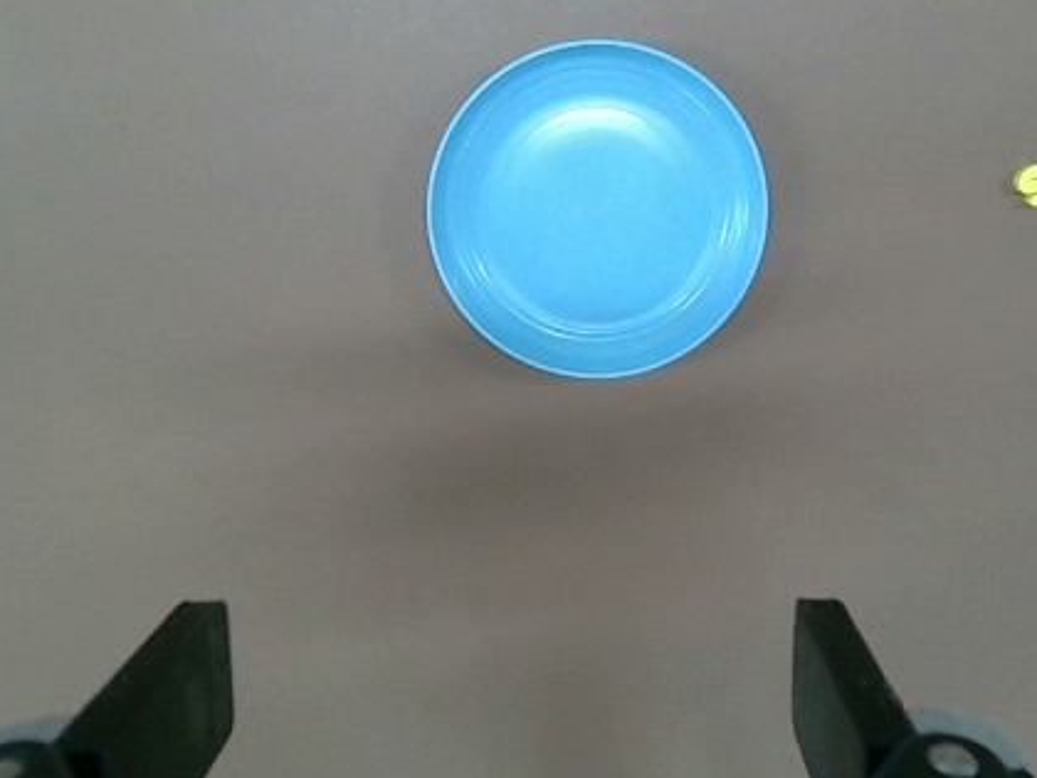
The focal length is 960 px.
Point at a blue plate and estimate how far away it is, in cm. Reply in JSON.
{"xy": [598, 208], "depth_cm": 57.2}
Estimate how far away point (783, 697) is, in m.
0.636
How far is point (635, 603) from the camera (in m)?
0.622
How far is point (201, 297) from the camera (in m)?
0.581
